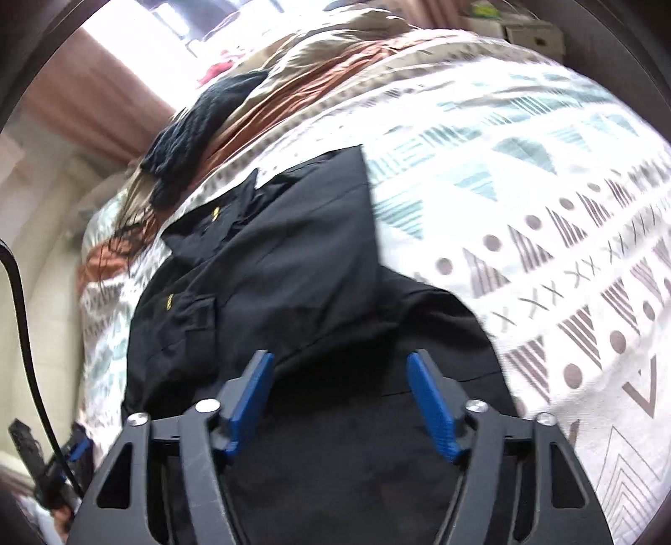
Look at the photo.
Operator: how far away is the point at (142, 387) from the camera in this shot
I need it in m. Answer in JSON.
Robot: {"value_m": 0.297}
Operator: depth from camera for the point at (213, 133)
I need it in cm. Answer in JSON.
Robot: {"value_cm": 60.4}
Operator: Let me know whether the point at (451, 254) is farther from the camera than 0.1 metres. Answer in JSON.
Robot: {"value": true}
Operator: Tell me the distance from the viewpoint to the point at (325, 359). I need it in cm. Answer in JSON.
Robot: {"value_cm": 20.2}
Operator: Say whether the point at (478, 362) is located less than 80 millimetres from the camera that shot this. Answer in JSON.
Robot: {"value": false}
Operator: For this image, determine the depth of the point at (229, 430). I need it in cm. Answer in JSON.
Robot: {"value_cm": 6.7}
